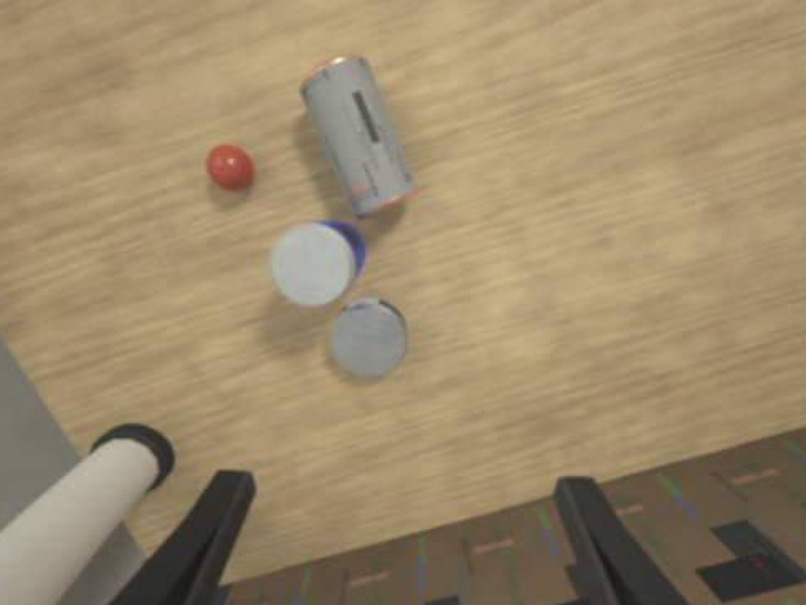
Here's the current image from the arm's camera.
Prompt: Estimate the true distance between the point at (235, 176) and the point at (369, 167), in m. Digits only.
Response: 0.127

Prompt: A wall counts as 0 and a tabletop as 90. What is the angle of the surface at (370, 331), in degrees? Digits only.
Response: 90

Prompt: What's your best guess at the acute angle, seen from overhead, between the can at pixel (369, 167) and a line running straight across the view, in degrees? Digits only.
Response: 67

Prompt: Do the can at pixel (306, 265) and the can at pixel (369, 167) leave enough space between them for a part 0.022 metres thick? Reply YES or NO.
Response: NO

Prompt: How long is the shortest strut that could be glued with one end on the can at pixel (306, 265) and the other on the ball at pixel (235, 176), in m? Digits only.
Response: 0.068

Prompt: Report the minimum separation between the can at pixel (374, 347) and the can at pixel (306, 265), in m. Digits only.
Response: 0.023

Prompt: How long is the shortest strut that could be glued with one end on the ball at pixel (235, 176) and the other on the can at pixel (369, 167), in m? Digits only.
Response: 0.069

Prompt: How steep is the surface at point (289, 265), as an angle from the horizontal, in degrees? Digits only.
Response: 0

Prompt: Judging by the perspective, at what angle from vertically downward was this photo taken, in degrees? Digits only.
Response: 14

